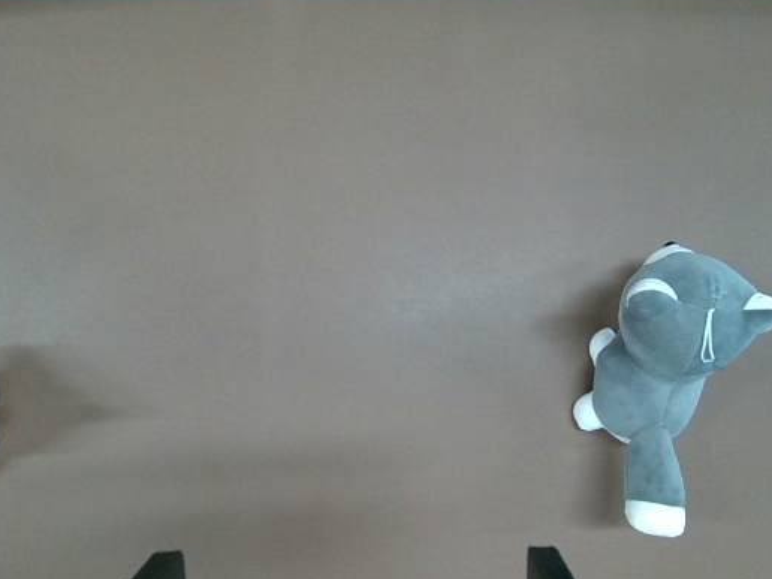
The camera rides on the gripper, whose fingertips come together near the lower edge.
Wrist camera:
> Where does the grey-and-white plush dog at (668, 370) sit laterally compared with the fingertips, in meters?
Looks like 0.259 meters to the right.
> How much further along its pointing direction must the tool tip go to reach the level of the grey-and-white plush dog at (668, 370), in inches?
About 14.0 inches, forward only.
